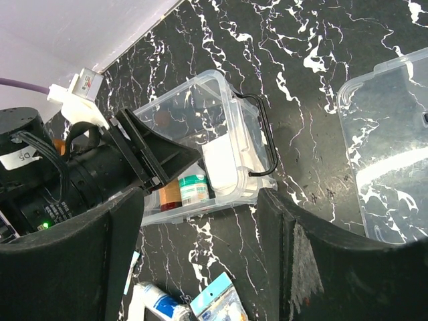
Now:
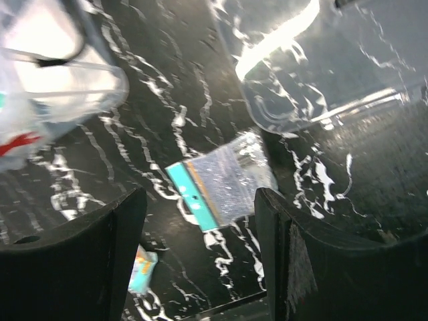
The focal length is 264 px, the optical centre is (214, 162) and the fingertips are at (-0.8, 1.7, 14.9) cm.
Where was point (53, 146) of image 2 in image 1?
[206, 215]
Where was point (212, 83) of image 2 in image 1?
[338, 206]
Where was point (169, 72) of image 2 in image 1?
[309, 191]
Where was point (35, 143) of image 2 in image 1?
[196, 210]
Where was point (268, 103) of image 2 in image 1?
[382, 232]
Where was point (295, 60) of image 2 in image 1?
[409, 208]
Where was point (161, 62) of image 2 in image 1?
[305, 183]
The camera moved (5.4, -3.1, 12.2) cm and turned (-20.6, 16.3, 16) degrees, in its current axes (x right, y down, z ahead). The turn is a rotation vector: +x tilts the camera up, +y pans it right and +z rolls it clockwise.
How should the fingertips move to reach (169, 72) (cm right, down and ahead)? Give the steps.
Same point in image 1: (309, 191)
Lens distortion: small
Without the rotation = (309, 191) rotated by (20.6, -16.3, -16) degrees = (223, 79)
Disparity in x = 223 − 169 = 54 px
Pixels from centre = 223 − 214 = 9 px
Depth = (focal length × move right − pixels from centre × move ahead) / disparity = (264 × 5.4 − 9 × 12.2) / 54 = (1425.6 − 109.8) / 54 = 1315.8 / 54 = 24.4 cm
Right of the camera = (x − centre x) × depth / focal length = (169 − 214) × 24.4 / 264 = -4.2 cm
Down from the camera = (y − centre y) × depth / focal length = (72 − 162) × 24.4 / 264 = -8.3 cm
Offset = (right, down, depth) − fingertips = (-4.2, -8.3, 24.4) − (-0.8, 1.7, 14.9) = (-3.4, -10.0, 9.5) cm
If I closed now, would that point be between the fingertips? no
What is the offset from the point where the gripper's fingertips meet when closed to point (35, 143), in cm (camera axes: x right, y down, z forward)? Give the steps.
Same point in image 1: (196, 210)
Lens distortion: small
Without the rotation = (196, 210) rotated by (20.6, -16.3, -16) degrees = (119, 129)
Disparity in x = 119 − 35 = 84 px
Pixels from centre = 119 − 214 = -95 px
Depth = (focal length × move right − pixels from centre × move ahead) / disparity = (264 × 5.4 − (-95) × 12.2) / 84 = (1425.6 − (-1159)) / 84 = 2584.6 / 84 = 30.8 cm
Right of the camera ≈ -21.2 cm
Down from the camera ≈ -2.3 cm
Offset = (right, down, depth) − fingertips = (-21.2, -2.3, 30.8) − (-0.8, 1.7, 14.9) = (-20.4, -4.0, 15.9) cm
If I closed now, would that point be between the fingertips? no
